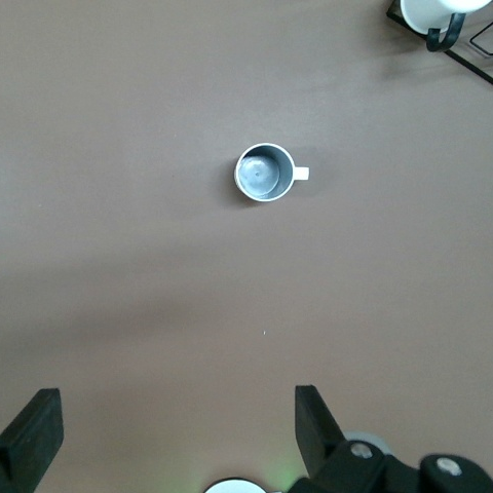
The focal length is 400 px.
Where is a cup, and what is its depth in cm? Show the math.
Pixel: (266, 169)
Endpoints: (242, 153), (288, 190)
Span in pixels = √((288 − 242)² + (190 − 153)²) = 59 px
True span ≈ 9.8 cm
Depth = focal length × true span ÷ span in pixels = 400 × 9.8 ÷ 59 = 66.4 cm
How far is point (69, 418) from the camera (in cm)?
73.6
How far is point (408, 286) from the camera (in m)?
0.69
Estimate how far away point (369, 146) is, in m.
0.65
